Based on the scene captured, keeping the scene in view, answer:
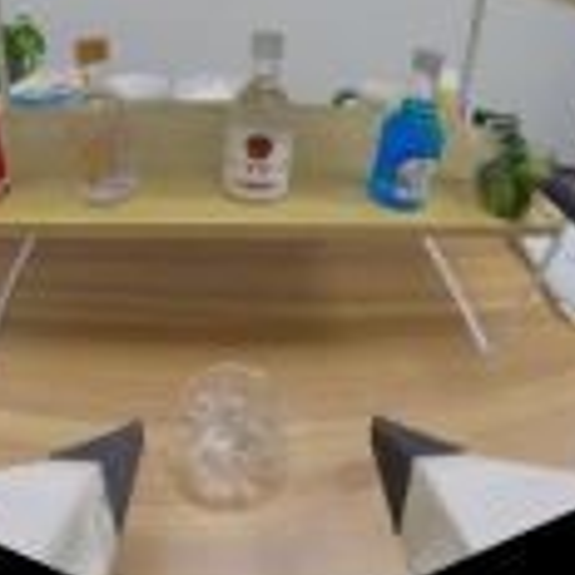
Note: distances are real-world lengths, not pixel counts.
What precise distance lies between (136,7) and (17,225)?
1.886 metres

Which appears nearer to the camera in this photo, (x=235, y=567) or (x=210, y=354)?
(x=235, y=567)

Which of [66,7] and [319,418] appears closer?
[319,418]

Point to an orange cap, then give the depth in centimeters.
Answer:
(91, 52), 18.3 centimeters

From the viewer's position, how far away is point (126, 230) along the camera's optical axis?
23.4cm

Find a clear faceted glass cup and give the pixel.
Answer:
[230, 433]

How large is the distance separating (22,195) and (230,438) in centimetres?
21.1

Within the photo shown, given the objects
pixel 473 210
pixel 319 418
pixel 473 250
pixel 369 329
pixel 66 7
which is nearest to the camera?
pixel 473 210

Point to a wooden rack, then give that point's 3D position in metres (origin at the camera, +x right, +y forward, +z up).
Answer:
(225, 210), at (-0.036, 0.249, 0.045)

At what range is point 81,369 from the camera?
1.101ft

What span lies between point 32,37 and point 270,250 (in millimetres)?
1232

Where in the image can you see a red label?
[260,136]

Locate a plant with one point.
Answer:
(7,47)

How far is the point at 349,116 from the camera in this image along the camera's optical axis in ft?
1.253

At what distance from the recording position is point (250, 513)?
0.273 meters

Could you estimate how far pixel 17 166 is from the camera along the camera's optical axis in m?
0.266

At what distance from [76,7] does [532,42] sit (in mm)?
2466

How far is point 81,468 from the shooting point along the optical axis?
96 mm

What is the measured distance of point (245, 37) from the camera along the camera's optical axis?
69.34 inches

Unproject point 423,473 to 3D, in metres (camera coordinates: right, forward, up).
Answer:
(0.035, 0.100, -0.048)

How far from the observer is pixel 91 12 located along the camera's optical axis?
153.6cm

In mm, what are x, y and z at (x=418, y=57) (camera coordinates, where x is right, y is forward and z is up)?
(79, 216, 129)
